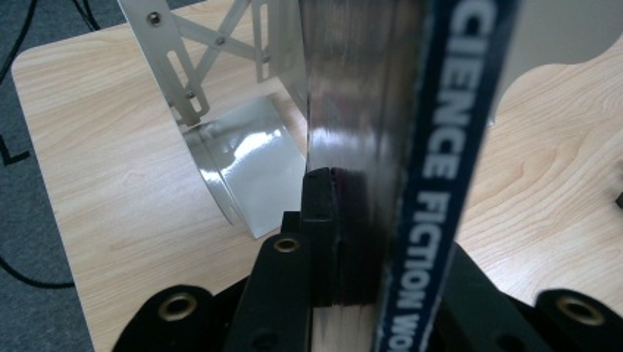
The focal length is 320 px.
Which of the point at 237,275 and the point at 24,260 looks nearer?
the point at 237,275

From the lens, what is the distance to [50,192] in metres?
0.305

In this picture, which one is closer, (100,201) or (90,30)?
(100,201)

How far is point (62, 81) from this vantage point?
13.13 inches

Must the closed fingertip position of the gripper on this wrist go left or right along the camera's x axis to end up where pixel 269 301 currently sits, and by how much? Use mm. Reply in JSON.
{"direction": "left", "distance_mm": 17}

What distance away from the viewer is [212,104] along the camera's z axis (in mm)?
345

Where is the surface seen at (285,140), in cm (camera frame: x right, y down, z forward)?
(-2.8, -4.0, 34.4)

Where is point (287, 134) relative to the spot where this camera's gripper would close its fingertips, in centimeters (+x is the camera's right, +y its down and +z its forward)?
(-3.6, -5.4, 23.2)

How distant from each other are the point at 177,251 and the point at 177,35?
19.3 cm

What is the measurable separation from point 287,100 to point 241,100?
0.050 m

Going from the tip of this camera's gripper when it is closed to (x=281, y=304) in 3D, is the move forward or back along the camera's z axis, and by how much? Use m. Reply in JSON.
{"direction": "back", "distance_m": 0.056}

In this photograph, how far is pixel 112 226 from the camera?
11.94 inches

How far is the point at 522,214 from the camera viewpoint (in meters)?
0.353

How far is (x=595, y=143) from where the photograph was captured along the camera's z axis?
1.274 feet

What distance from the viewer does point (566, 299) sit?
0.060 m

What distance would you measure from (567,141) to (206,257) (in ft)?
1.433

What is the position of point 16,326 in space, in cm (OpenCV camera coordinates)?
(-74.0, 37.6, 79.7)

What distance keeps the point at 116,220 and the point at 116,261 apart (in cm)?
3.9

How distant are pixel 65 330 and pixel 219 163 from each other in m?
0.822

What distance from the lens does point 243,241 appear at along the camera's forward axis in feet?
1.028

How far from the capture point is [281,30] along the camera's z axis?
0.867ft

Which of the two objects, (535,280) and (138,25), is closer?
(138,25)

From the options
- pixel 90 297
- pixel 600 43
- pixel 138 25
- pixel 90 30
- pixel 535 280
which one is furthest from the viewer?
pixel 90 30

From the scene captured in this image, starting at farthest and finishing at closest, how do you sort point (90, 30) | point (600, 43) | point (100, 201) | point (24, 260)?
1. point (90, 30)
2. point (24, 260)
3. point (100, 201)
4. point (600, 43)

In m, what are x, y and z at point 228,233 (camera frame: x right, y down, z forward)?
(-0.082, 0.056, 0.314)

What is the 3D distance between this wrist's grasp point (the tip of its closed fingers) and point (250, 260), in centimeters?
22.1

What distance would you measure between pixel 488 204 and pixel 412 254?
1.173ft
